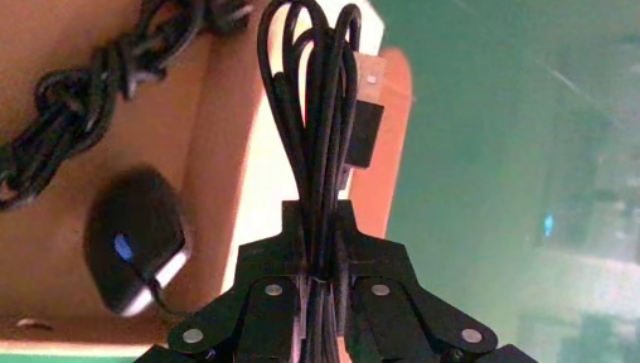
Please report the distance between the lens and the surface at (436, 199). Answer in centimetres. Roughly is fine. 60 centimetres.
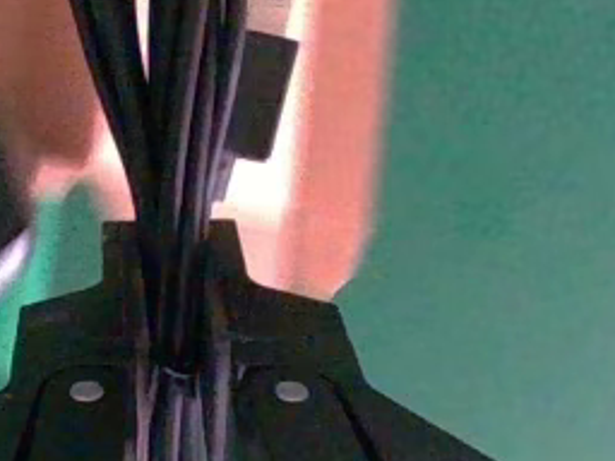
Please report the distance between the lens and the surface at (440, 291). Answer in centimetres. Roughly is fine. 64 centimetres.
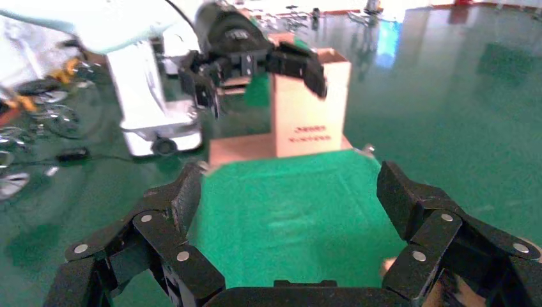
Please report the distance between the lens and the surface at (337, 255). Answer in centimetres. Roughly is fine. 64 centimetres.
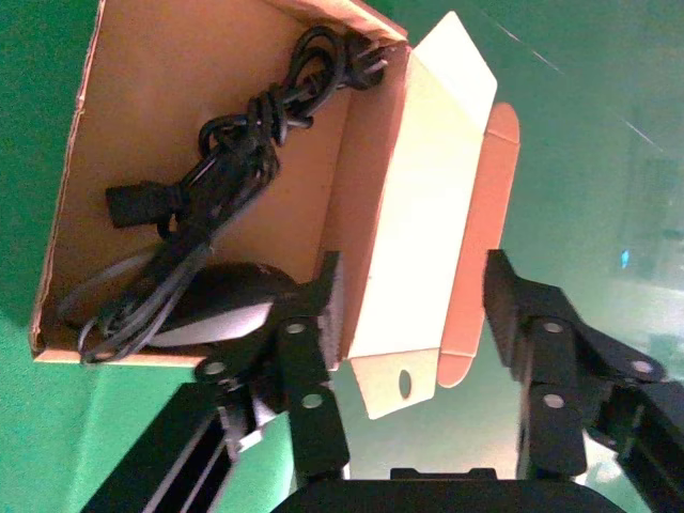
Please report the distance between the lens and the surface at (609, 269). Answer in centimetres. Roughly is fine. 69 centimetres.
